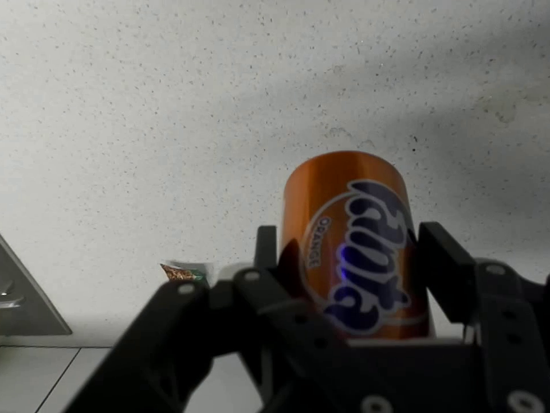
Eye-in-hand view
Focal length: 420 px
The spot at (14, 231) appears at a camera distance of 589 mm.
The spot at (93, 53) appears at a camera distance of 409 mm.
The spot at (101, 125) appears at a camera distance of 454 mm.
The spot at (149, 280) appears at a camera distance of 582 mm.
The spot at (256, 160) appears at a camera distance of 434 mm.
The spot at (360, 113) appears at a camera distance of 383 mm.
